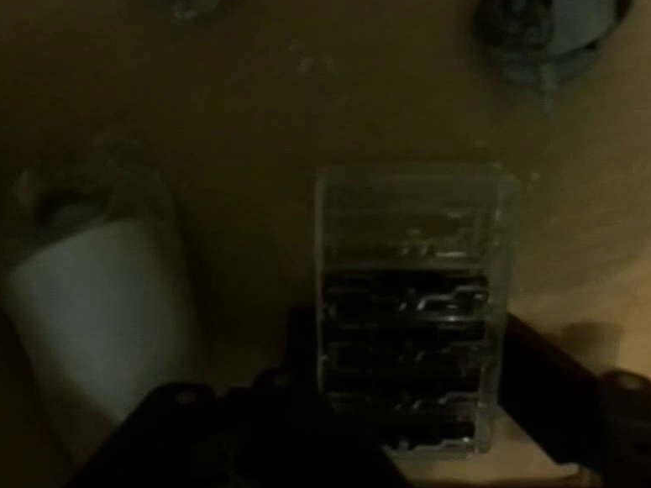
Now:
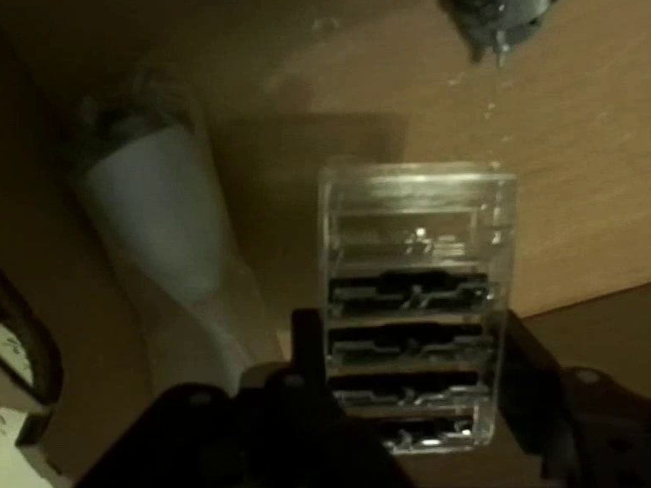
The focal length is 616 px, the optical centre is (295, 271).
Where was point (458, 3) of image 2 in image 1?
[487, 33]
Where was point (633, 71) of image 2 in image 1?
out of view
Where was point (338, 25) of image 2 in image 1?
[333, 66]
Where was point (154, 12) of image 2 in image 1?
[103, 47]
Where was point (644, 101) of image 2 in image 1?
out of view
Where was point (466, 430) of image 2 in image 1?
moved
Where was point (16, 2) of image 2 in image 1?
out of view
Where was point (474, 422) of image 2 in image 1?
moved
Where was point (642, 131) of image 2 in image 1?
out of view
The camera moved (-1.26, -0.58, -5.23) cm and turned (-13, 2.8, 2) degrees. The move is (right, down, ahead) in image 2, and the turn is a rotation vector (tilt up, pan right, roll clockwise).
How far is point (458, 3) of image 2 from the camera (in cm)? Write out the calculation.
In image 1: (487, 33)
Lens distortion: small
Corrected for the turn = (487, 33) rotated by (13, -2.8, -2) degrees = (464, -148)
Parallax in y = -148 - 3 = -151 px
Pixels from centre = -148 - 271 = -419 px
Depth = (focal length × move down - pixels from centre × move ahead) / parallax = (616 × (-0.58) - (-419) × (-5.23)) / (-151) = (-357.28 - 2191.37) / (-151) = -2548.65 / (-151) = 16.9 cm
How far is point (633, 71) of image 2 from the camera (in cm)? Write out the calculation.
In image 1: out of view, so can't triangulate
Estimated depth ≈ 18.4 cm
